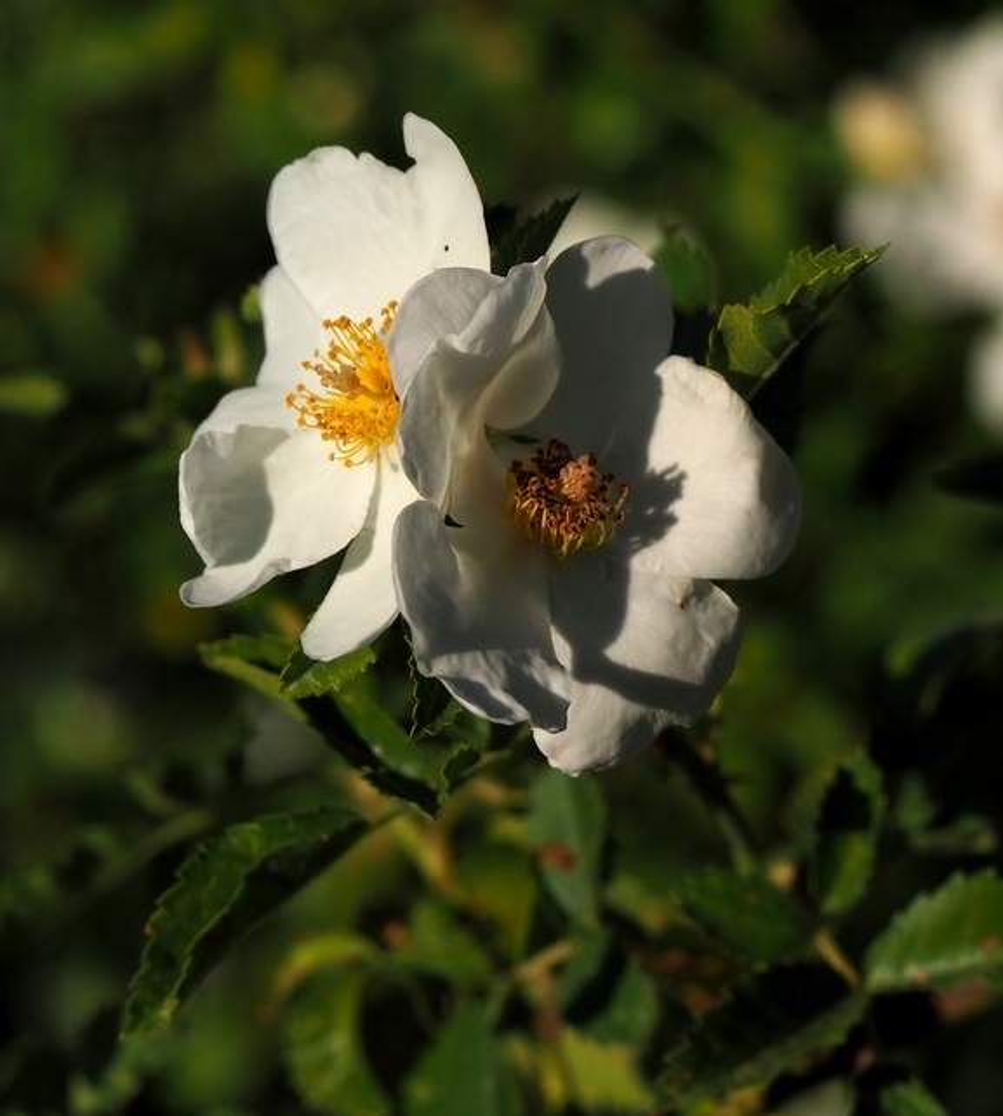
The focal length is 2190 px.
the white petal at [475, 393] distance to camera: 19 centimetres.
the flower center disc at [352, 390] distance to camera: 21 centimetres.
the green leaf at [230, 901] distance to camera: 20 centimetres.
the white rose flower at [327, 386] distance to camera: 21 centimetres.
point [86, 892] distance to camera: 25 centimetres.
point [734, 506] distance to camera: 19 centimetres.
